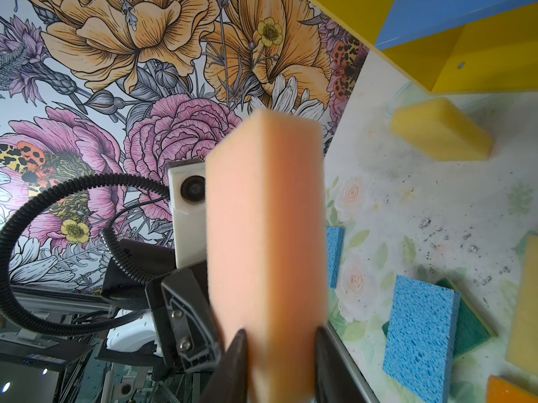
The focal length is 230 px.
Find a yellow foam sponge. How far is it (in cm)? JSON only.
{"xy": [437, 129], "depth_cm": 26.4}
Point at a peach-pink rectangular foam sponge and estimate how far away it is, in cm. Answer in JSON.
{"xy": [265, 165], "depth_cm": 8.7}
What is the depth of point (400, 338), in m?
0.298
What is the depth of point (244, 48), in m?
0.571
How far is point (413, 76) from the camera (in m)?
0.369
